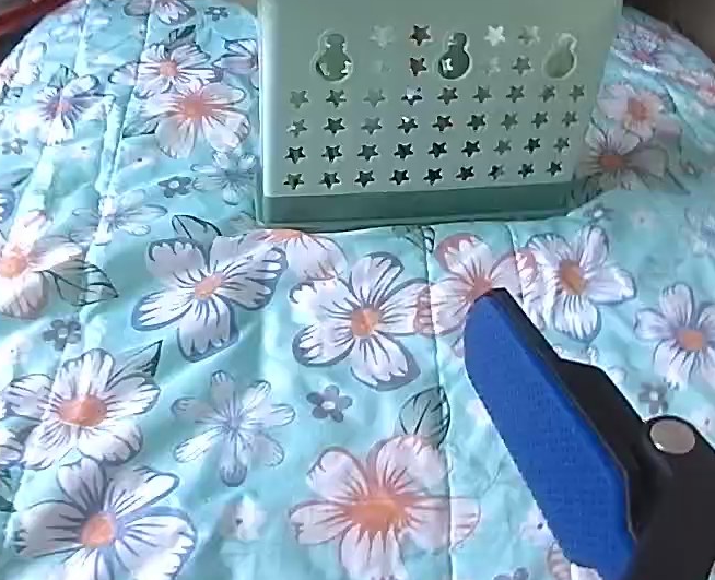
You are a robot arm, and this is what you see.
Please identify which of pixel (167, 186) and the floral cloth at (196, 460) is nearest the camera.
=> The floral cloth at (196, 460)
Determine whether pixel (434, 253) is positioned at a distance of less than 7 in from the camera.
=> No
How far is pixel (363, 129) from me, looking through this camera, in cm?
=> Approximately 32.1 cm
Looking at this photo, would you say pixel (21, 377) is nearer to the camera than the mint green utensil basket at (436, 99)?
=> Yes
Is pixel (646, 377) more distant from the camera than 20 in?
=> No
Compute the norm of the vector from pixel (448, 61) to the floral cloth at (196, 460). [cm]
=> Approximately 21.0 cm
